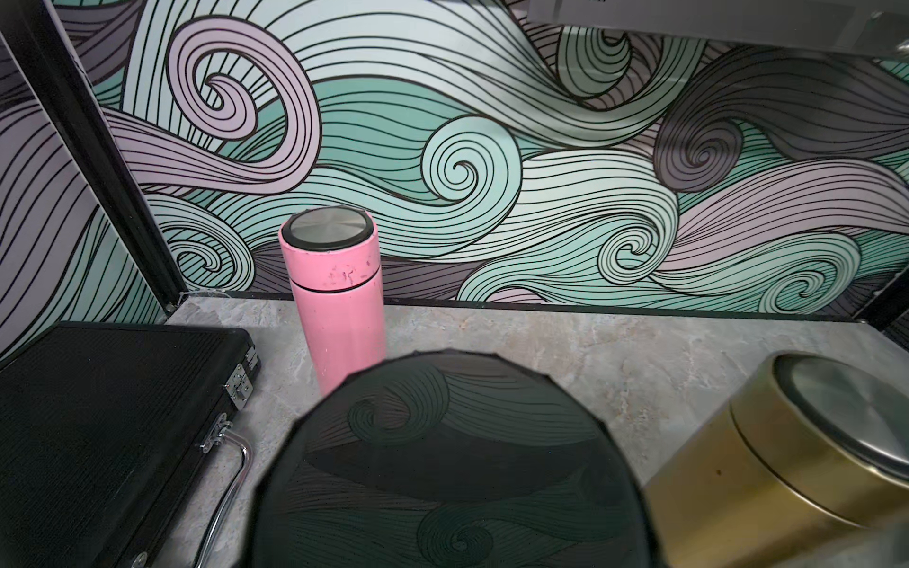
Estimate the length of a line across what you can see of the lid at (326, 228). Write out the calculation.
Actual span: about 5.8 cm
Edge pixels: (281, 233), (372, 224)
Span in the image = sqrt((372 - 281)^2 + (233 - 224)^2) = 91 px
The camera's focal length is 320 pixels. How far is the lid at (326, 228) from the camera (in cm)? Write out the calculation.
Distance = focal length * actual span / span in the image = 320 * 5.8 / 91 = 20.4 cm
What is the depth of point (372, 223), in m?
0.221
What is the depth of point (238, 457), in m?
0.314
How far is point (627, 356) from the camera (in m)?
0.452
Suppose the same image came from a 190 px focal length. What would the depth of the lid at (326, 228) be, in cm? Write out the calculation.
Distance = focal length * actual span / span in the image = 190 * 5.8 / 91 = 12.1 cm
